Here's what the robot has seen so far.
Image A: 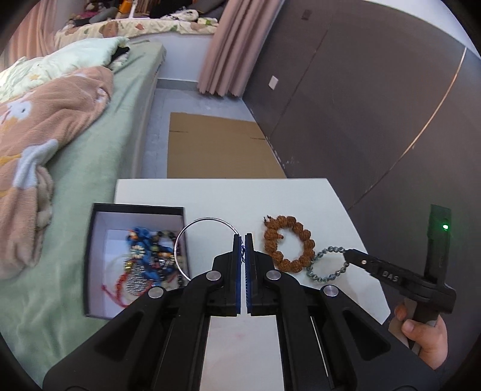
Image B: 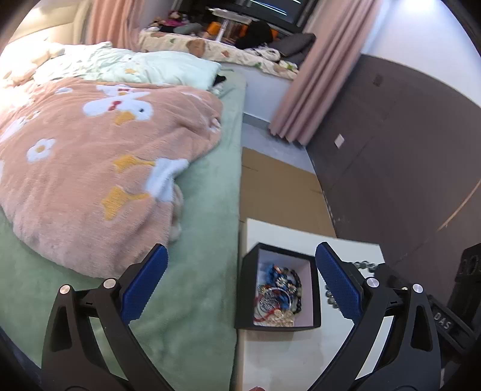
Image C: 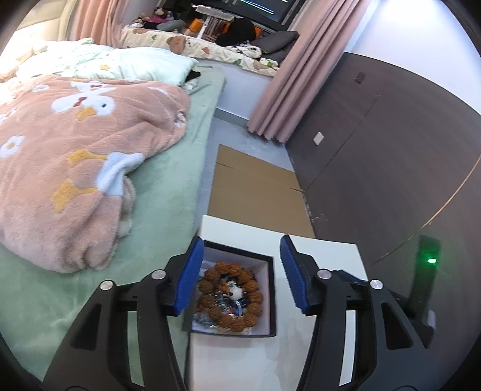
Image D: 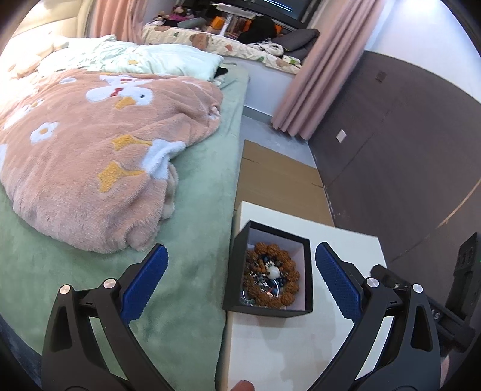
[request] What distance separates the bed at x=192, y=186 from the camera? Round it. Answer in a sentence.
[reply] The depth of the bed at x=192, y=186 is 33 cm.
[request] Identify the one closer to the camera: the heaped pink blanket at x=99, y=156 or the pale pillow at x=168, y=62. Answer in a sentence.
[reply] Of the heaped pink blanket at x=99, y=156 and the pale pillow at x=168, y=62, the camera is closer to the heaped pink blanket.
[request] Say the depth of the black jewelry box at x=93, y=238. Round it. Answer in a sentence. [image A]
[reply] The black jewelry box at x=93, y=238 is at a depth of 14 cm.
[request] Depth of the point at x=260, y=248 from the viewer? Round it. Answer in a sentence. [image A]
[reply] The point at x=260, y=248 has a depth from the camera of 26 cm.
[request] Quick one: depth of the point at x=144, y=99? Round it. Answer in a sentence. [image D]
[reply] Seen from the camera, the point at x=144, y=99 lies at a depth of 32 cm.
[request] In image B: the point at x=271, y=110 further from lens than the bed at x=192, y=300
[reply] yes
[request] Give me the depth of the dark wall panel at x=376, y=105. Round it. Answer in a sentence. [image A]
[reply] Measured from the camera, the dark wall panel at x=376, y=105 is 55 cm away.
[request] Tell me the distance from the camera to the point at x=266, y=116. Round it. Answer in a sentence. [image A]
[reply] By my estimate, the point at x=266, y=116 is 131 cm from the camera.
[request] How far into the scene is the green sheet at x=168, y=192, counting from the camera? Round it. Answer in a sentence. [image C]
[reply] The camera is separated from the green sheet at x=168, y=192 by 33 cm.
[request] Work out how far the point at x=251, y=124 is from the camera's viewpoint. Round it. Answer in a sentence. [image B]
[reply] Seen from the camera, the point at x=251, y=124 lies at a depth of 174 cm.
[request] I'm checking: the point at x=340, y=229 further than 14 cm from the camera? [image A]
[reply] yes
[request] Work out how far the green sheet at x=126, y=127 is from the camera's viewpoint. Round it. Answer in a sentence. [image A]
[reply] The depth at the green sheet at x=126, y=127 is 35 cm.
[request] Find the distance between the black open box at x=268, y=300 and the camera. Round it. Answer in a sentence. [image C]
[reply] Seen from the camera, the black open box at x=268, y=300 lies at a depth of 22 cm.
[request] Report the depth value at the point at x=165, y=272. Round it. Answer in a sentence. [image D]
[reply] The point at x=165, y=272 has a depth from the camera of 22 cm.
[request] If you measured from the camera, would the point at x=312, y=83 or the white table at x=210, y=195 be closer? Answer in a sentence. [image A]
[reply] Of the point at x=312, y=83 and the white table at x=210, y=195, the one in front from the camera's view is the white table at x=210, y=195.
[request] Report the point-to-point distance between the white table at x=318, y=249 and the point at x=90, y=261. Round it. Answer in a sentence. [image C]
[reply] As the crow flies, the white table at x=318, y=249 to the point at x=90, y=261 is 44 cm.
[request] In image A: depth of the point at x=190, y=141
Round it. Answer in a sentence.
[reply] The estimated depth of the point at x=190, y=141 from the camera is 104 cm.
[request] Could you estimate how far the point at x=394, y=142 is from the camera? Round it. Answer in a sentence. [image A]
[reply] The distance between the lens and the point at x=394, y=142 is 50 cm.
